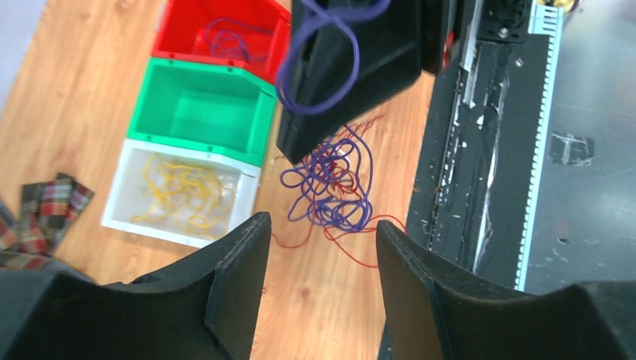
Query: Estimate how far from the lens the point at (233, 245) is.
A. 10.4 cm
B. 16.7 cm
Result: A
Query: Could you check which is nearer to the camera, the point at (373, 53) or the point at (428, 268)?
A. the point at (373, 53)
B. the point at (428, 268)
Result: B
Query: In this image, which is closer: the point at (308, 340) or the point at (352, 41)?
A. the point at (308, 340)
B. the point at (352, 41)
Result: B
